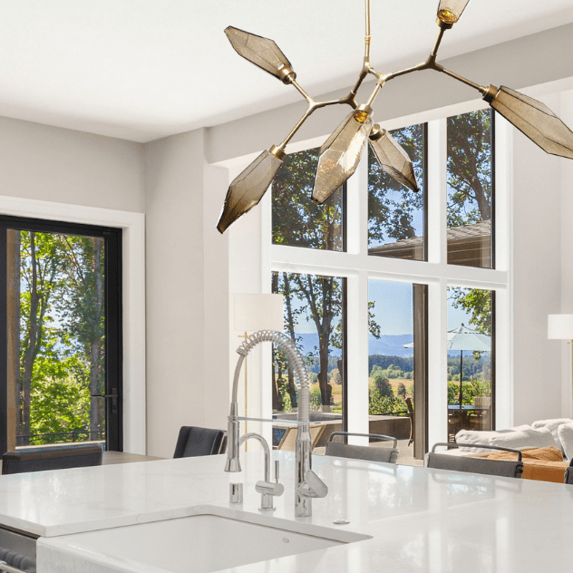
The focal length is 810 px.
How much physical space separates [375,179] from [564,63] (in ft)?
12.1

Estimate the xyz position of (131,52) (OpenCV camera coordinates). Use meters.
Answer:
(-0.80, -1.21, 4.18)

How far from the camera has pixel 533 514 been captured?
77.0 inches

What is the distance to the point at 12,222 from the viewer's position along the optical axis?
5.48 m

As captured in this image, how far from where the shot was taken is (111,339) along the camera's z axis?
19.7ft

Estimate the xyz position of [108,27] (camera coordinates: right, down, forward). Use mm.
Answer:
(-851, -1236, 3862)

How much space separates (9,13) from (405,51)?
1.96 m

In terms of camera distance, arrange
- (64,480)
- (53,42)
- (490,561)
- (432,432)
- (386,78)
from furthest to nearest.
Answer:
(432,432)
(53,42)
(64,480)
(386,78)
(490,561)

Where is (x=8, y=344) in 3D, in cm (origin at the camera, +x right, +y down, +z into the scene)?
(-187, 39, 542)

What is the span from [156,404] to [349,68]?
2828 millimetres

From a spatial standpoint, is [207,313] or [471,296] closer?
[207,313]

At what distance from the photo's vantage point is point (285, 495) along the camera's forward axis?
7.33 ft

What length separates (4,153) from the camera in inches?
210

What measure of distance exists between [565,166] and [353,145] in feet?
27.5

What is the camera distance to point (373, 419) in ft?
24.6

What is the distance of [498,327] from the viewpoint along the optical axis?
29.7 ft

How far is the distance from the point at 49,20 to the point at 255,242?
2.92 metres

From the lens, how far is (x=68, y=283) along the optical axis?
5.78 meters

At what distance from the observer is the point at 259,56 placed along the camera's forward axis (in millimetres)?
2248

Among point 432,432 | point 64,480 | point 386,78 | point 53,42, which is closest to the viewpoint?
point 386,78

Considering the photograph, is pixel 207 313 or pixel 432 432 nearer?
pixel 207 313

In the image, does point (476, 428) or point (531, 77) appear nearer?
point (531, 77)

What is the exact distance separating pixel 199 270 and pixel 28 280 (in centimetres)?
117
